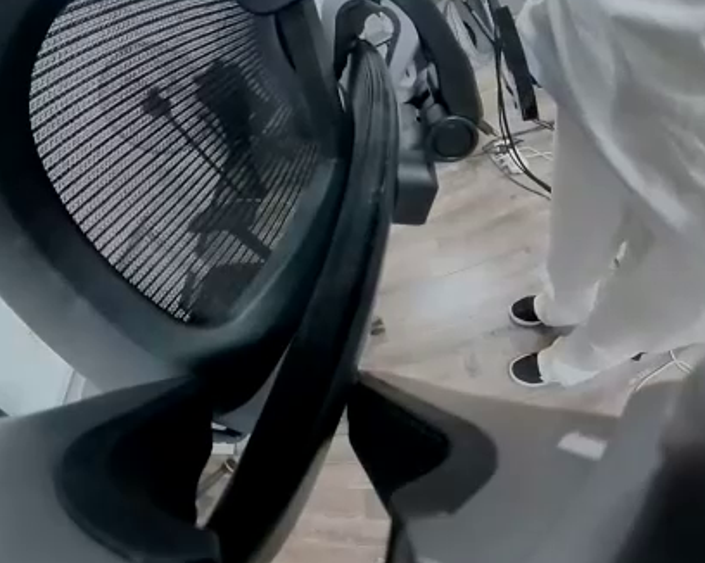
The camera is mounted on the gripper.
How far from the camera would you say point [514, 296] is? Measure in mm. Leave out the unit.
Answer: 884
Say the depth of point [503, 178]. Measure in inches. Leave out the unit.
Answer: 44.0
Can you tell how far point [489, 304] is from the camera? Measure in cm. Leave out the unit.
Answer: 90.1
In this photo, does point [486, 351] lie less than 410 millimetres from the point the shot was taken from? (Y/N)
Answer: N
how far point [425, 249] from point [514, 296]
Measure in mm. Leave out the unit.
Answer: 379
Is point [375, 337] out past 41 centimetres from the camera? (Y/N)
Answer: Y
